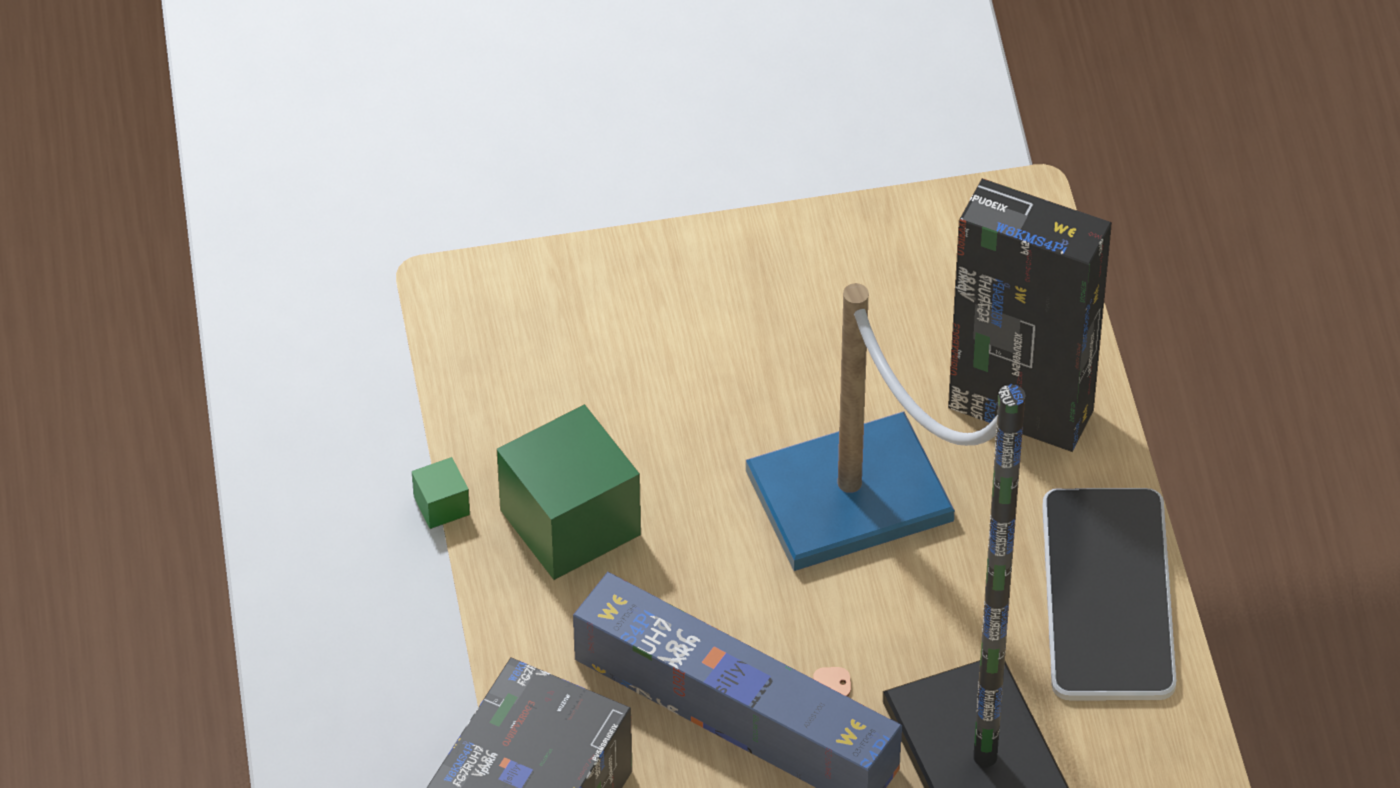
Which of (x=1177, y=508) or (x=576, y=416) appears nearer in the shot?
(x=576, y=416)

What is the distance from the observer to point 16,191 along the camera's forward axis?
4.212 m

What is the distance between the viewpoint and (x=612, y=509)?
294.6 centimetres

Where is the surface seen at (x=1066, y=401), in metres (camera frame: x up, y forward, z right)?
(-0.004, 2.983, 0.217)

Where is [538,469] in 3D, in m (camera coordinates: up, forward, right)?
(-0.044, 2.937, -0.094)

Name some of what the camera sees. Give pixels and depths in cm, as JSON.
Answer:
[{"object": "block", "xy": [440, 492], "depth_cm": 297.1}]

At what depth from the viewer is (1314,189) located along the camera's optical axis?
4207 millimetres

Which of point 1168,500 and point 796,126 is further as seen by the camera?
point 1168,500

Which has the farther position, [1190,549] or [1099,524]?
[1190,549]

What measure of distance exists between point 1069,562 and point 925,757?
0.167m

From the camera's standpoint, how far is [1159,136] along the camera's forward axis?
4243 millimetres

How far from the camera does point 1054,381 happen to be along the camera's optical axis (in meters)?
2.974

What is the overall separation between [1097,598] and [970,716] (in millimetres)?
117

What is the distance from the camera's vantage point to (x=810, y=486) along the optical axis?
298.6 centimetres

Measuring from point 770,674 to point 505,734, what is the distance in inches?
6.26

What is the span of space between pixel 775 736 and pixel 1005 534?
0.791ft

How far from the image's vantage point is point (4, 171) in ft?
13.861

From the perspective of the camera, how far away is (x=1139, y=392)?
407.8cm
